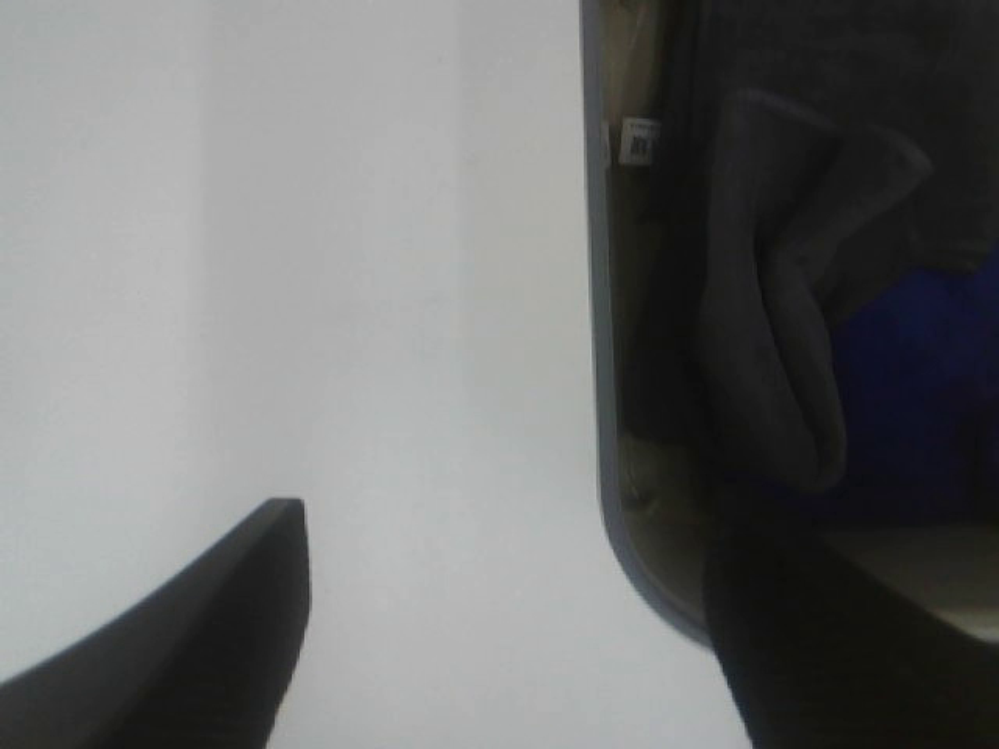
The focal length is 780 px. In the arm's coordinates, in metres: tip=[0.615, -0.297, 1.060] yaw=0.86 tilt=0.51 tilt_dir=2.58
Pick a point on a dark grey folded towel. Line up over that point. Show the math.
Dark grey folded towel: at (790, 328)
Going straight down, the gripper lands at: (534, 483)
Offset right in the image ≈ 0.103 m
Offset up in the image ≈ 0.065 m
Image right, in the arm's axes = (cos(yaw), sin(yaw)) = (cos(0.86), sin(0.86)) = (0.652, 0.758)
Image up, in the arm's axes = (-sin(yaw), cos(yaw)) = (-0.758, 0.652)
Move = offset right × image right + offset up × image up = 0.103 × (0.652, 0.758) + 0.065 × (-0.758, 0.652) = (0.018, 0.120) m
Goal = tip + move = (0.615, -0.297) + (0.018, 0.120) = (0.633, -0.177) m
Length of the move = √(0.018² + 0.120²) = 0.121 m
Lined up to begin with (within 0.02 m)? 0.121 ≥ 0.02, so no
